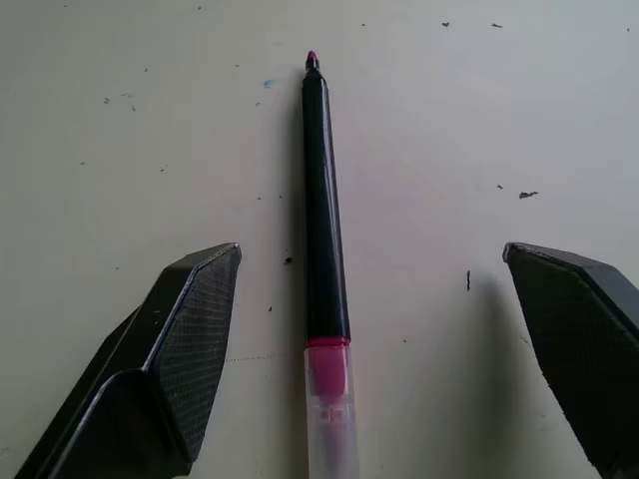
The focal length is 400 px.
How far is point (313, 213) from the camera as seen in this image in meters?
0.108

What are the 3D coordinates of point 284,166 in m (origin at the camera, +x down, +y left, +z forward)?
(-0.023, 0.010, 0.126)

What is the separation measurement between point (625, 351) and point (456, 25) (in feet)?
0.490

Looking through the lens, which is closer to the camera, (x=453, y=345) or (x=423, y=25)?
(x=453, y=345)

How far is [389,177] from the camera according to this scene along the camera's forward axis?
0.123 metres

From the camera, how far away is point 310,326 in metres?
0.093

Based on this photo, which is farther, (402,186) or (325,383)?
(402,186)

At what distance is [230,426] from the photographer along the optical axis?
0.291 ft

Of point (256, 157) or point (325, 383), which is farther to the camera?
point (256, 157)

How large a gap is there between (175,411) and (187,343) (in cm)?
1.1

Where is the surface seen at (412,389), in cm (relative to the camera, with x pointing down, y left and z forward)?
(3.6, -2.4, 9.4)

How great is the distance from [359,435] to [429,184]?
0.075 meters

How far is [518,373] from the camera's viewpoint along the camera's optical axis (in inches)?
3.76

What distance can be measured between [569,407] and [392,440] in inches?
1.44

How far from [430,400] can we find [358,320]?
2.5cm

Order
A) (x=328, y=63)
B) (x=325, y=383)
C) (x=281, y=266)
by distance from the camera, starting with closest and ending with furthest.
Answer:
1. (x=325, y=383)
2. (x=281, y=266)
3. (x=328, y=63)

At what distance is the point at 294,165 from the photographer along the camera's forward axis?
126mm

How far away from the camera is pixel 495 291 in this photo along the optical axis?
10.7 centimetres

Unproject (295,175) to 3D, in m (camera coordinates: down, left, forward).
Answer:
(-0.020, 0.006, 0.124)

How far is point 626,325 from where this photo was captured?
0.202 feet

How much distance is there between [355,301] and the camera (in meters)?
0.104

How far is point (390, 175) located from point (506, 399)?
0.228 feet

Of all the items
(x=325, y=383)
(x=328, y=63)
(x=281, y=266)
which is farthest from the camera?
(x=328, y=63)
